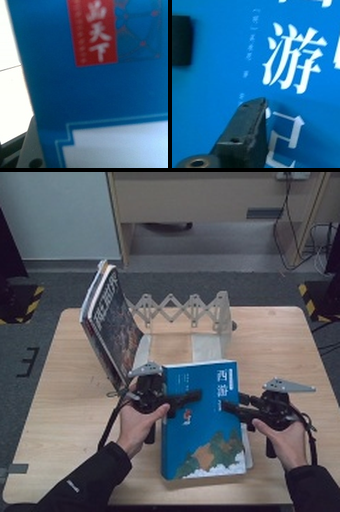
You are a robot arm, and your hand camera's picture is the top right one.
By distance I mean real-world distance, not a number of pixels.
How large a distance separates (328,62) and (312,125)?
0.075 ft

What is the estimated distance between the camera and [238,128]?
77mm

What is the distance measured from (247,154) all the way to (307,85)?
0.04 meters

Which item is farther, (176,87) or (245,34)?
(176,87)

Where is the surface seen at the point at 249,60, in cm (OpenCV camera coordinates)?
(-0.2, -1.0, 11.7)

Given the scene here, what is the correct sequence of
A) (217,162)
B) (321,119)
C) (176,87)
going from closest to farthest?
(217,162) < (321,119) < (176,87)

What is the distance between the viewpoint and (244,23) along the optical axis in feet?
0.38

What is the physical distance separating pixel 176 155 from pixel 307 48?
0.09 meters

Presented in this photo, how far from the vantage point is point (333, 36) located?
3.45 inches

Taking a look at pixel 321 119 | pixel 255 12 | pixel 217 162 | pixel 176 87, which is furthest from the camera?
pixel 176 87

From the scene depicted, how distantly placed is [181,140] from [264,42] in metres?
0.06

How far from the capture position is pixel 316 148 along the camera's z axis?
9.0cm

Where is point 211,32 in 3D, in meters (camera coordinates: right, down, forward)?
(-0.020, -0.023, 0.125)

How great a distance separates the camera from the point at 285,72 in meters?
0.10

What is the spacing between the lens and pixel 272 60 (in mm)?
117

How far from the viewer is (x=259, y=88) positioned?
0.334 feet

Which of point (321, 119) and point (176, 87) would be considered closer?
point (321, 119)

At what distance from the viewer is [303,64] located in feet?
0.30

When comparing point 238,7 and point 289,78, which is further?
point 238,7

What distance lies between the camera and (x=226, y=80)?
123 mm

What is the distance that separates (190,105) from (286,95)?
47 millimetres

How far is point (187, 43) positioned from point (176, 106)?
29 millimetres

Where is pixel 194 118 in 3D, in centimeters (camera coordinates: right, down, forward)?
(-2.7, 1.5, 12.1)
